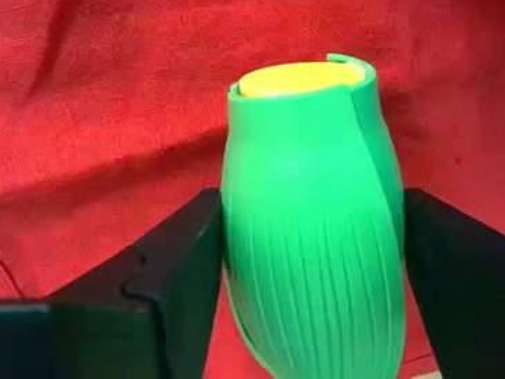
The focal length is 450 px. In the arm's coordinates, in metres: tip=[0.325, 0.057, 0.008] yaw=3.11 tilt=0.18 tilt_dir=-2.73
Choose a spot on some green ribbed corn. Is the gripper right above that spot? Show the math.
Green ribbed corn: pixel (310, 243)
Going straight down, the gripper lands at: (320, 212)
Error right in the image ~ -0.006 m
Error up in the image ~ 0.003 m
Image right, in the arm's axes = (cos(yaw), sin(yaw)) = (cos(3.11), sin(3.11)) = (-1.000, 0.032)
Image up, in the arm's axes = (-sin(yaw), cos(yaw)) = (-0.032, -1.000)
Move = error right * image right + error up * image up = -0.006 * (-1.000, 0.032) + 0.003 * (-0.032, -1.000) = (0.006, -0.003) m
Goal = tip + move = (0.325, 0.057) + (0.006, -0.003) = (0.331, 0.054) m
Length of the move = sqrt(0.006**2 + (-0.003)**2) = 0.007 m
Lined up (within 0.02 m)? 0.007 < 0.02, so yes
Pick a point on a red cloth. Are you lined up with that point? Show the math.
Red cloth: pixel (43, 47)
Going straight down, the gripper lands at: (320, 212)
Error right in the image ~ -0.065 m
Error up in the image ~ 0.040 m
Image right, in the arm's axes = (cos(yaw), sin(yaw)) = (cos(3.11), sin(3.11)) = (-1.000, 0.032)
Image up, in the arm's axes = (-sin(yaw), cos(yaw)) = (-0.032, -1.000)
Move = error right * image right + error up * image up = -0.065 * (-1.000, 0.032) + 0.040 * (-0.032, -1.000) = (0.064, -0.042) m
Goal = tip + move = (0.325, 0.057) + (0.064, -0.042) = (0.389, 0.015) m
Length of the move = sqrt(0.064**2 + (-0.042)**2) = 0.077 m
Lined up (within 0.02 m)? 0.077 >= 0.02, so no
